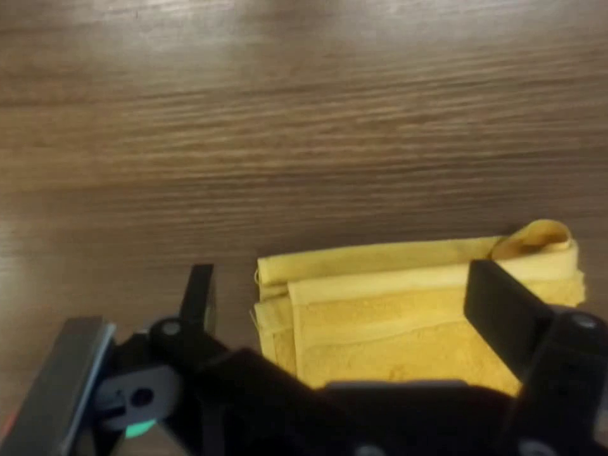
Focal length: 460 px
Q1. which of the surface at (28, 225) and the surface at (108, 351) does the camera see from farther away
Reply in plain English.
A1. Probably the surface at (28, 225).

Q2. Depth estimate for the surface at (71, 405), please. Reply in plain English.
A2. It's roughly 84 millimeters from the lens.

Q3. Is the surface at (131, 379) farther from the camera than the surface at (297, 159)?
A3. No.

Q4. How far away from the viewer does the surface at (323, 269) sit? Reply in plain English.
A4. 270 millimeters or so.

Q5. distance camera the surface at (420, 146)
Reply in plain English.
A5. It's 264 millimeters away.

